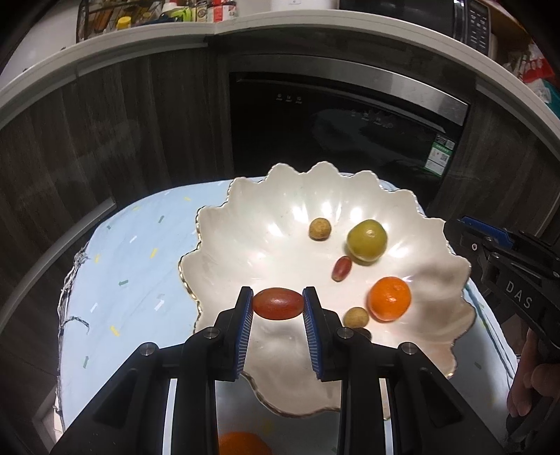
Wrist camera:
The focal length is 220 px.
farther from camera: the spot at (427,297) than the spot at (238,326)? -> yes
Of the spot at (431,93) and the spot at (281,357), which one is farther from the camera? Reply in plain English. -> The spot at (431,93) is the more distant one.
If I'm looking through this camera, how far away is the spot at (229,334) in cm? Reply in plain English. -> Approximately 7.9 centimetres.
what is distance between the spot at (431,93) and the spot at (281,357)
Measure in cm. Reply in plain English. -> About 47.4 centimetres, straight-line.
